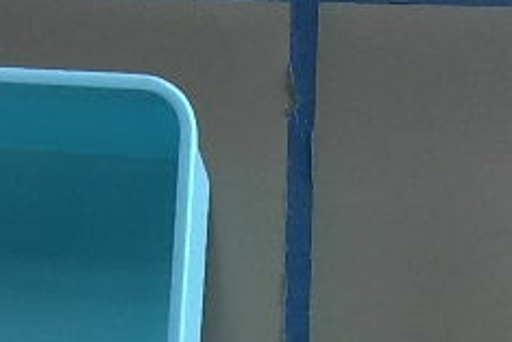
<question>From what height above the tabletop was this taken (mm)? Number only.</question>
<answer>379</answer>
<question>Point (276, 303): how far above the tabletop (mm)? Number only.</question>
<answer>0</answer>
